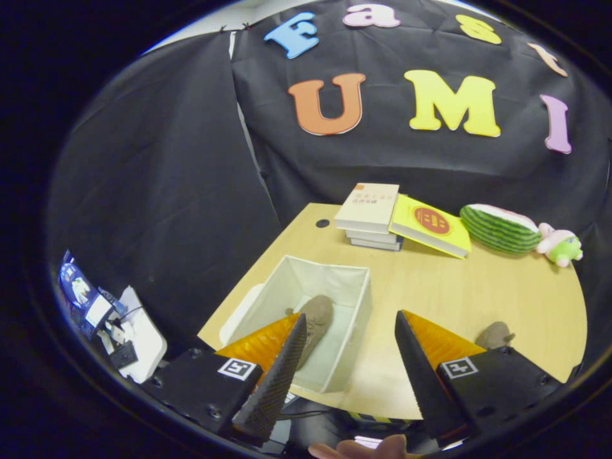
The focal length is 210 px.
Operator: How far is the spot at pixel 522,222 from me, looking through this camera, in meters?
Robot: 0.348 meters
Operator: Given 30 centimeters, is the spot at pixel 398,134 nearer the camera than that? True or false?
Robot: False
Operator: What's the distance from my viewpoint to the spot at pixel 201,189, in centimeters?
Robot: 86.2 centimeters
